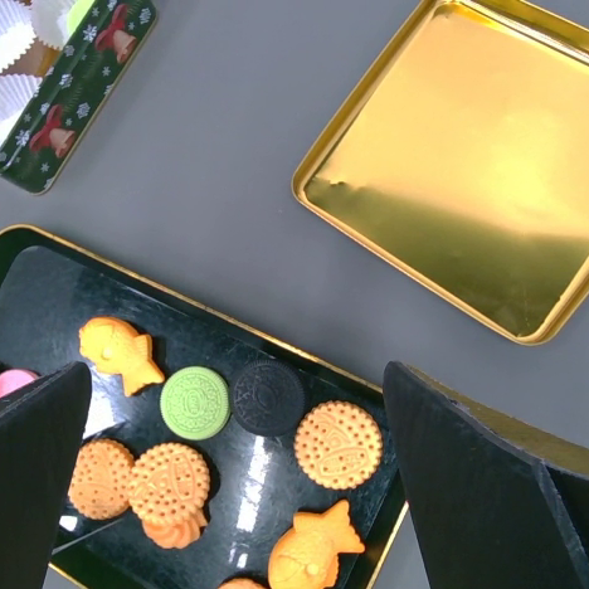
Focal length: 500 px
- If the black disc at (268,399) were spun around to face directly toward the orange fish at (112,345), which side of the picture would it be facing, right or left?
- left
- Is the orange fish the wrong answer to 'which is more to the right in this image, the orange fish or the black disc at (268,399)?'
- yes
